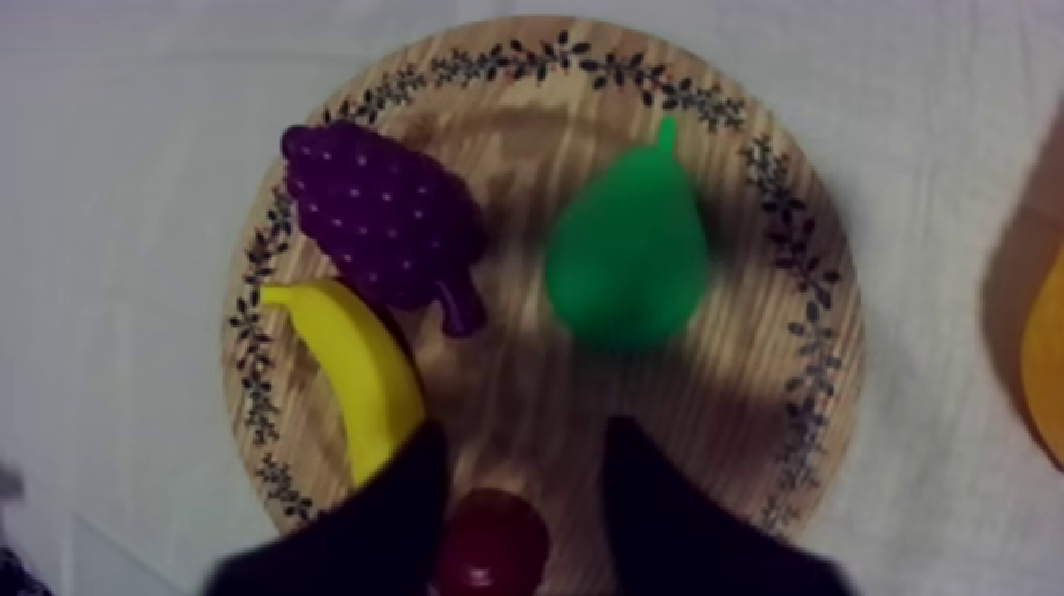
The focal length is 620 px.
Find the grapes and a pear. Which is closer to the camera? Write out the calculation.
Grapes: at (380, 214), depth ≈ 23.6 cm
Pear: at (626, 257), depth ≈ 20.8 cm
Compare the depths: 20.8 < 23.6
Answer: pear
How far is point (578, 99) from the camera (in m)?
0.268
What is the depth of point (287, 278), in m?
0.291
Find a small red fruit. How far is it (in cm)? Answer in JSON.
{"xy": [494, 539], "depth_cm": 22.8}
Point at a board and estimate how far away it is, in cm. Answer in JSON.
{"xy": [800, 397], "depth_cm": 23.6}
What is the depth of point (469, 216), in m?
0.256
